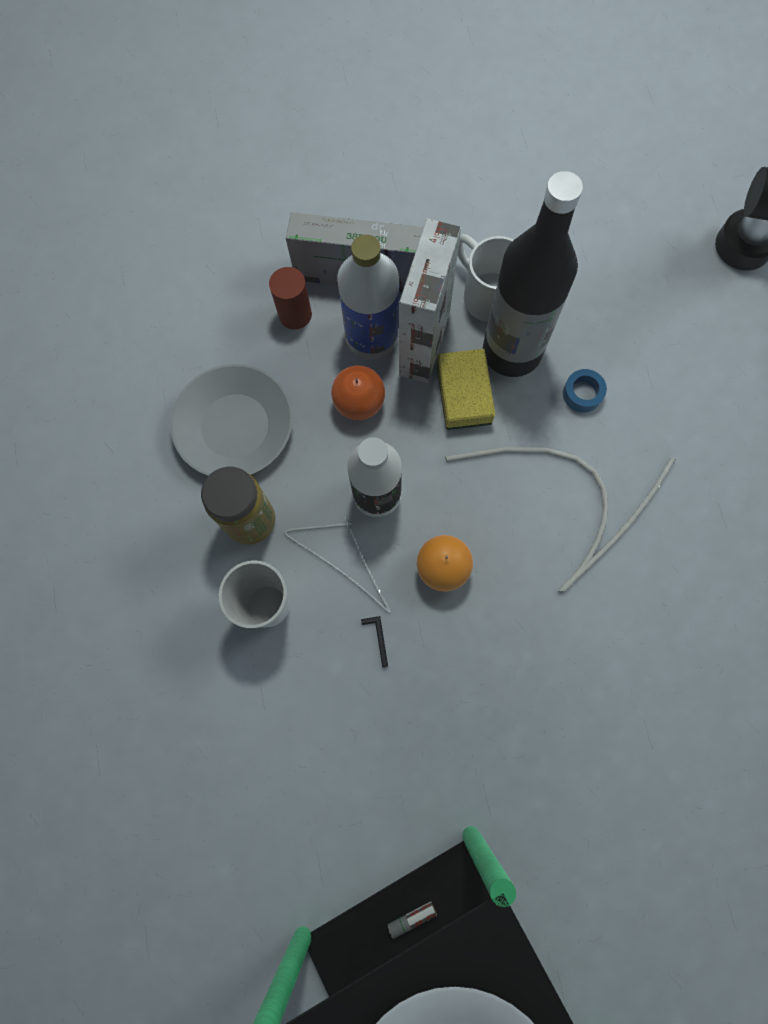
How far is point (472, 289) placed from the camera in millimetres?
890

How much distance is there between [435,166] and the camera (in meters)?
0.997

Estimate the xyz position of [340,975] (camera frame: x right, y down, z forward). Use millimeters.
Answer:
(-44, 471, 743)

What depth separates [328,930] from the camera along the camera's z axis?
75.4cm

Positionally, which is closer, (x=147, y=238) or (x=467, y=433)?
(x=467, y=433)

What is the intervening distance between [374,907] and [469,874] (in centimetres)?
10.4

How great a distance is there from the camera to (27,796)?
0.798 m

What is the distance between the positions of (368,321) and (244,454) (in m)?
0.219

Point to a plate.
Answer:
(231, 419)

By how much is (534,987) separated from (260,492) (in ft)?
1.646

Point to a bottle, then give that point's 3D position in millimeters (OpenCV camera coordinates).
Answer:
[369, 299], at (-16, -231, 795)

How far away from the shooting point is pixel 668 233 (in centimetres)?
96.3

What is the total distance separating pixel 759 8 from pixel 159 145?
34.70 inches

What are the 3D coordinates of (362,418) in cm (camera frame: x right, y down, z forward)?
(-2.6, -11.2, 87.5)

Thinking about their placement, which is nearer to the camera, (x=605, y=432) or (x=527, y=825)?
(x=527, y=825)

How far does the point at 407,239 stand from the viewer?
86.5 cm

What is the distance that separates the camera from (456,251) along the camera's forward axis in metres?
0.797

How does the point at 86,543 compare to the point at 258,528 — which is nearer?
the point at 258,528

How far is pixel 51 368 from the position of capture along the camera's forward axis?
0.930 m
